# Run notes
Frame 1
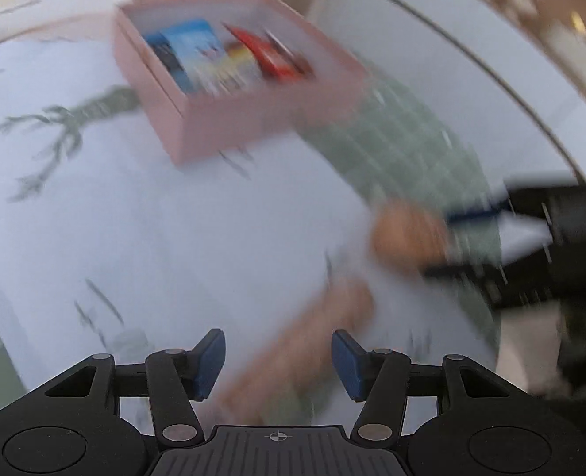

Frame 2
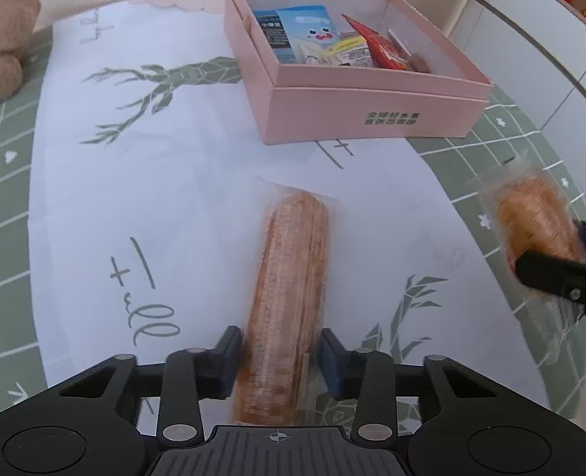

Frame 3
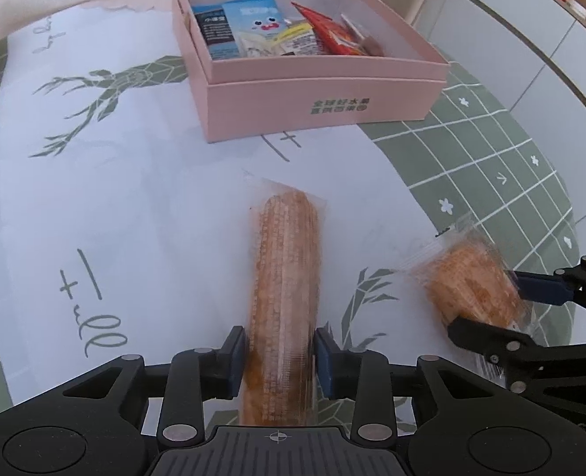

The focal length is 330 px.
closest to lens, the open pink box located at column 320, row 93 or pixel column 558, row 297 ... Pixel column 558, row 297.
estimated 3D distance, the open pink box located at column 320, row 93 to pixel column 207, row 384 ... 7.5 in.
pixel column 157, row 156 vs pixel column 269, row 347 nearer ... Pixel column 269, row 347.
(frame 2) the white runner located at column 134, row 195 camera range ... 7.6 in.
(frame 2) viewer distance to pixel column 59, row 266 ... 6.4 in.
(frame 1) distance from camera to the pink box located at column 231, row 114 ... 8.4 in.
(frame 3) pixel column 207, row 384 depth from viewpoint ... 3.6 in.
